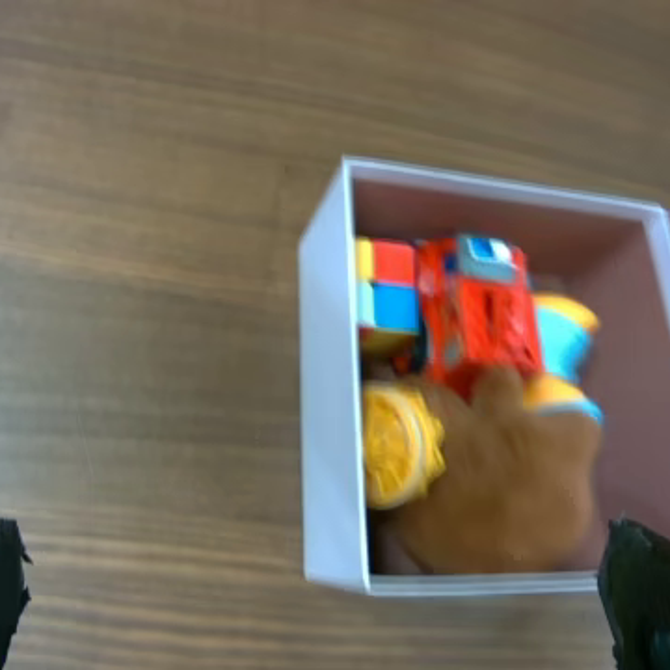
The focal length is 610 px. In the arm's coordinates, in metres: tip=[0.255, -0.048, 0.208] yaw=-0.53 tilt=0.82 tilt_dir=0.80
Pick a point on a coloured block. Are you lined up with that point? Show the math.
Coloured block: at (391, 252)
Going straight down, the gripper lands at: (199, 547)
Offset right in the image ≈ 0.087 m
Offset up in the image ≈ 0.151 m
Image right, in the arm's axes = (cos(yaw), sin(yaw)) = (cos(-0.53), sin(-0.53)) = (0.863, -0.506)
Image up, in the arm's axes = (-sin(yaw), cos(yaw)) = (0.506, 0.863)
Move = offset right × image right + offset up × image up = 0.087 × (0.863, -0.506) + 0.151 × (0.506, 0.863) = (0.151, 0.086) m
Target = tip + move = (0.255, -0.048) + (0.151, 0.086) = (0.406, 0.038) m
Length of the move = √(0.151² + 0.086²) = 0.174 m
Lined up (within 0.02 m)? 0.174 ≥ 0.02, so no
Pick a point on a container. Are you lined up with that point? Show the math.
Container: at (594, 239)
Going straight down, the gripper lands at: (199, 547)
Offset right in the image ≈ 0.213 m
Offset up in the image ≈ 0.173 m
Image right, in the arm's axes = (cos(yaw), sin(yaw)) = (cos(-0.53), sin(-0.53)) = (0.863, -0.506)
Image up, in the arm's axes = (-sin(yaw), cos(yaw)) = (0.506, 0.863)
Move = offset right × image right + offset up × image up = 0.213 × (0.863, -0.506) + 0.173 × (0.506, 0.863) = (0.271, 0.042) m
Target = tip + move = (0.255, -0.048) + (0.271, 0.042) = (0.526, -0.006) m
Length of the move = √(0.271² + 0.042²) = 0.274 m
Lined up (within 0.02 m)? 0.274 ≥ 0.02, so no
